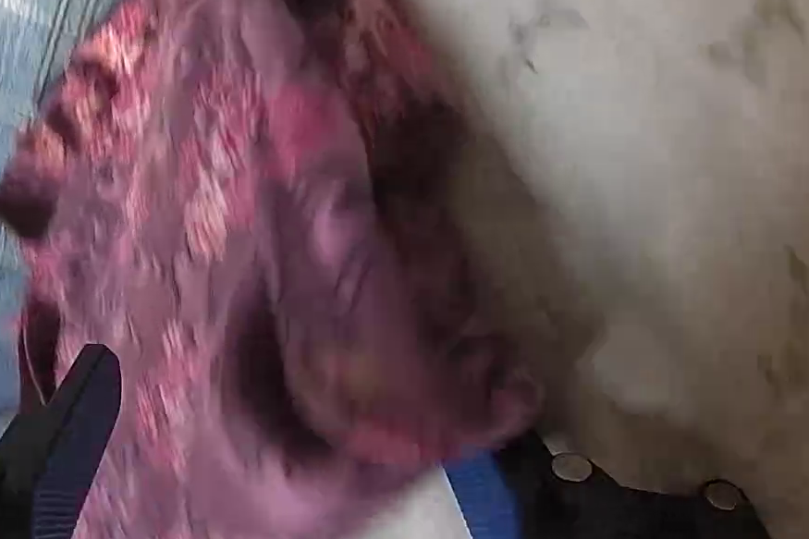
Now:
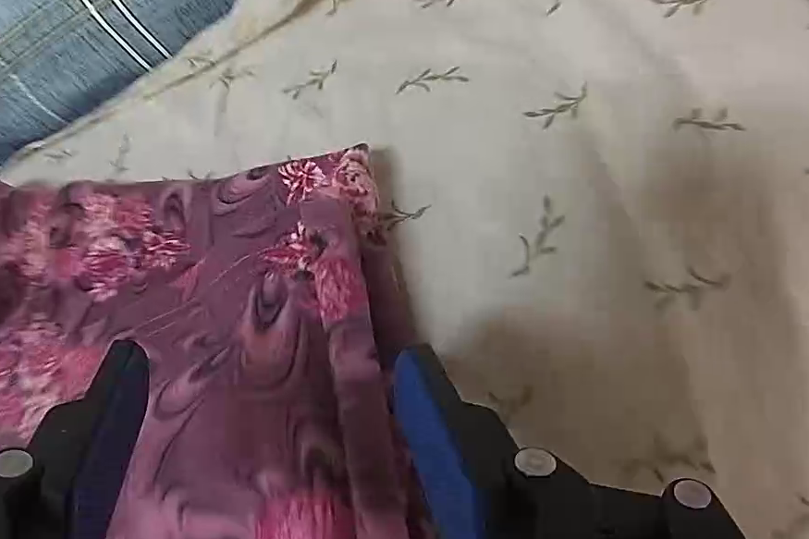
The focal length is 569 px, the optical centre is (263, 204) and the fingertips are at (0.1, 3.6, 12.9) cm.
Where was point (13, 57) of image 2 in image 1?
[80, 16]
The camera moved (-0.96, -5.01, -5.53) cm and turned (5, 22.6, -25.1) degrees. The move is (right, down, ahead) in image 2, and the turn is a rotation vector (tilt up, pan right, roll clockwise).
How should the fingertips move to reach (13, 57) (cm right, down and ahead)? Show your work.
Match in image 1: (80, 16)
Lens distortion: large, but it has little effect on this depth
Without the rotation = (80, 16) rotated by (-5, -22.6, 25.1) degrees = (-85, -85)
Parallax in y = -85 - 57 = -142 px
Pixels from centre = -85 - 204 = -289 px
Depth = (focal length * move down - pixels from centre * move ahead) / parallax = (569 * (-5.01) - (-289) * (-5.53)) / (-142) = (-2850.69 - 1598.17) / (-142) = -4448.86 / (-142) = 31.3 cm
Right of the camera ~ -15.2 cm
Down from the camera ~ -8.9 cm
From the fingertips = (right, down, depth) - fingertips = (-15.2, -8.9, 31.3) - (0.1, 3.6, 12.9) = (-15.3, -12.5, 18.4) cm
Between the fingers? no
